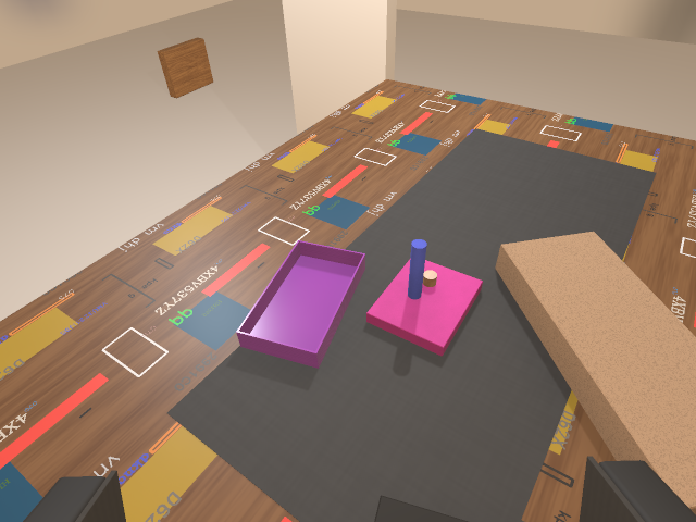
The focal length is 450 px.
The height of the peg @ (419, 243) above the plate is 6.0 cm.
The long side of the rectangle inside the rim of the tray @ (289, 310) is 12.3 cm.
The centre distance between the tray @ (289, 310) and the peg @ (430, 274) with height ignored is 11.4 cm.
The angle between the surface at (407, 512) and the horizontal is 0°.
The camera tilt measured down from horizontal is 41°.
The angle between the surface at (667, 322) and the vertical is 90°.
